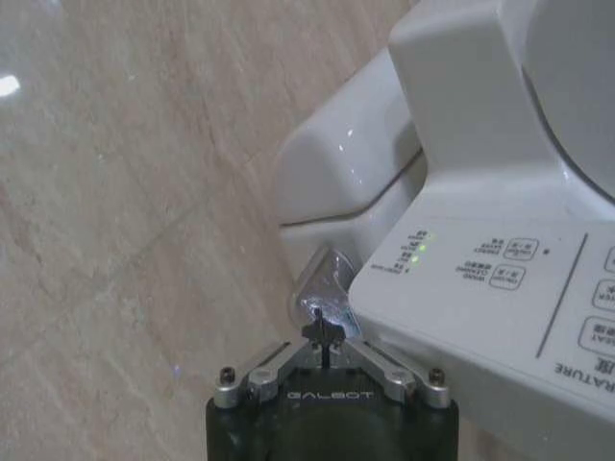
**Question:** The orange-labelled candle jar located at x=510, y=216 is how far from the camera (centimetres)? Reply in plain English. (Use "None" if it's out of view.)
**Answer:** None

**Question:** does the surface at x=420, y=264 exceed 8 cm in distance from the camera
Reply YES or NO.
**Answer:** YES

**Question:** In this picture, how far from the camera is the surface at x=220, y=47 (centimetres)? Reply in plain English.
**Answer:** The surface at x=220, y=47 appears at a camera distance of 36.3 cm.

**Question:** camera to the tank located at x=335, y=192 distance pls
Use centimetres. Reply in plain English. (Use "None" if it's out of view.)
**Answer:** The depth of the tank located at x=335, y=192 is 24.1 cm.

